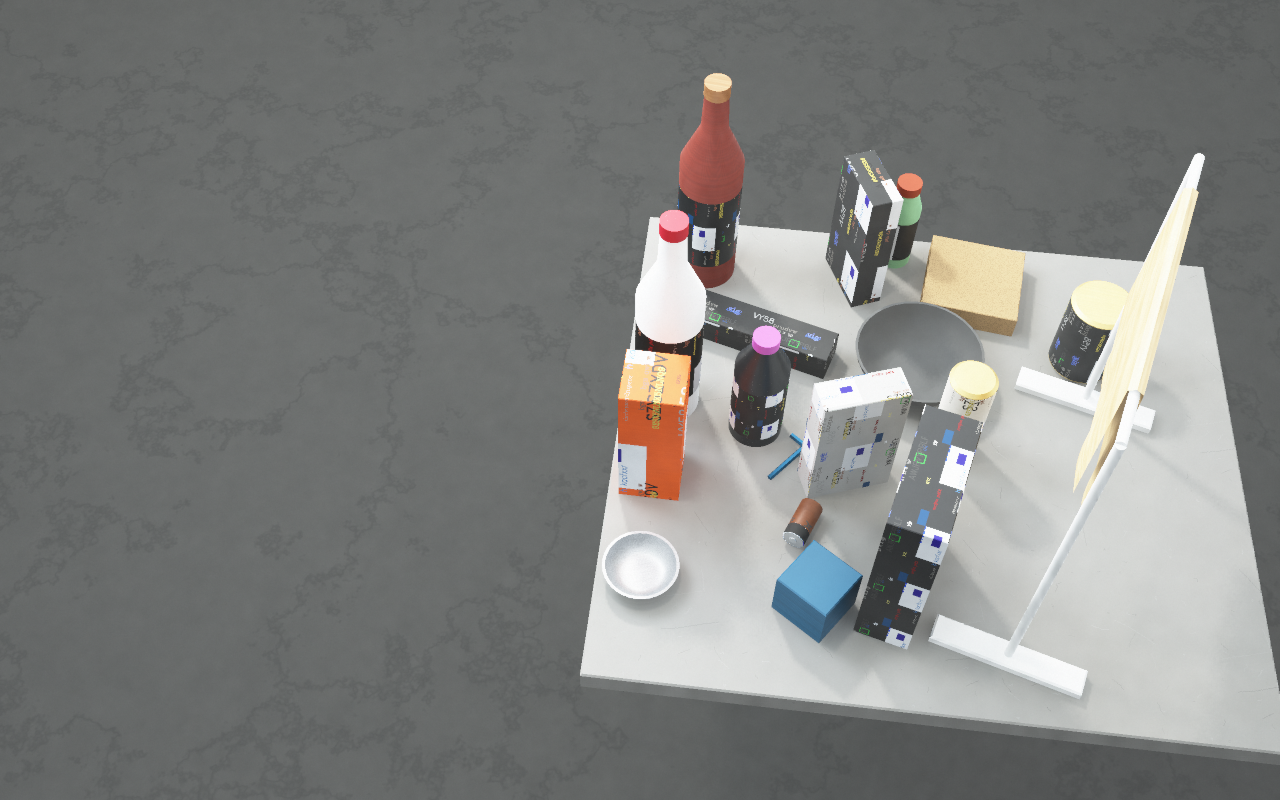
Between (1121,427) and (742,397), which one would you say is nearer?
(1121,427)

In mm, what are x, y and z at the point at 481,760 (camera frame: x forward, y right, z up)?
(2020, -241, -548)

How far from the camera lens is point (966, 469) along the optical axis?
4.129 ft

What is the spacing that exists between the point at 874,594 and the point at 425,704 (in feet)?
3.21

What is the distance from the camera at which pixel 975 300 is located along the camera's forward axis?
163.3 centimetres

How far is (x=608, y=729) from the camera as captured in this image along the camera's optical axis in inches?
80.75

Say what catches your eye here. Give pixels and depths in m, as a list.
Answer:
- box [652,423]: 1.379 m
- bottle [759,389]: 1.449 m

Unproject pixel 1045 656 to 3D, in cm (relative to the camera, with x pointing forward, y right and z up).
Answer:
(137.5, 41.9, -26.5)

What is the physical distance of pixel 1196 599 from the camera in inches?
56.24

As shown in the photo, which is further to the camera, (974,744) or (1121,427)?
(974,744)

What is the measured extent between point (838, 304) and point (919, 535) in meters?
0.51

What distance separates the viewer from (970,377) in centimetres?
143.3

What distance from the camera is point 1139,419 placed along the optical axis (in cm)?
155.3

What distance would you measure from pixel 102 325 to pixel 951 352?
5.456ft

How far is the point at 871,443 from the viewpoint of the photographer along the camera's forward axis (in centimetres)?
143.4

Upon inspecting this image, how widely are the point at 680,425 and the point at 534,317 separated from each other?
1198 mm

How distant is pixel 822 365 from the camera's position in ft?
5.18

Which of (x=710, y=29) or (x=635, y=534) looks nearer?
(x=635, y=534)
